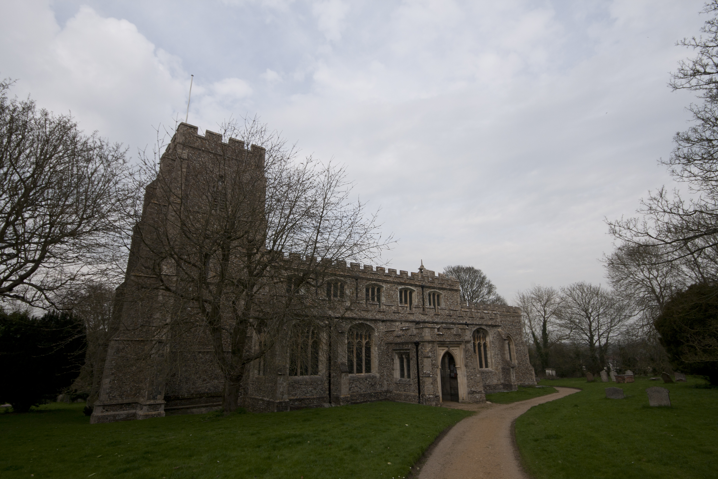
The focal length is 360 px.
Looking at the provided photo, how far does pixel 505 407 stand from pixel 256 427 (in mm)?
10855

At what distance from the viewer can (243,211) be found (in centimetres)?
1018

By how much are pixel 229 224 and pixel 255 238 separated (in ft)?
3.64

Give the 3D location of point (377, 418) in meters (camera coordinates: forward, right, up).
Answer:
(11.70, 0.60, -5.82)

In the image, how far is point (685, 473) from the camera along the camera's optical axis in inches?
236

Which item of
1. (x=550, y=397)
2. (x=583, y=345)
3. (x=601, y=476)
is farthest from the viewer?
(x=583, y=345)

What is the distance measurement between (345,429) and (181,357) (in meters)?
6.99

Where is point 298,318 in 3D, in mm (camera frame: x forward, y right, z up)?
(10422, -1747, -2300)

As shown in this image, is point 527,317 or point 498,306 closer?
point 498,306

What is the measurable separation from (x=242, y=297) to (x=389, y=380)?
9832 millimetres

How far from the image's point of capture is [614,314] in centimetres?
3191

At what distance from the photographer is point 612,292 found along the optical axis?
1043 inches

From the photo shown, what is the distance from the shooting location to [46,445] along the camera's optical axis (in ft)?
27.2

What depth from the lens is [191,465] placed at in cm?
672

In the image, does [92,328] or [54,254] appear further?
[92,328]

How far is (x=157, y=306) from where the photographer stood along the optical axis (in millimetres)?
12633

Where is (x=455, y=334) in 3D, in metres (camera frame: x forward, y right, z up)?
(17.08, 4.58, -4.53)

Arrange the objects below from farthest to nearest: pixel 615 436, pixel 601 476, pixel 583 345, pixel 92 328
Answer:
pixel 583 345, pixel 92 328, pixel 615 436, pixel 601 476

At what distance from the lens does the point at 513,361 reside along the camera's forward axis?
24391 mm

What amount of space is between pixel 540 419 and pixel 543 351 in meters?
25.8

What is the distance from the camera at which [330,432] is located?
9273 millimetres

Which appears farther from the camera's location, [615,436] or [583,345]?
[583,345]

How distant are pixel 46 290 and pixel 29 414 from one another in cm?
1021
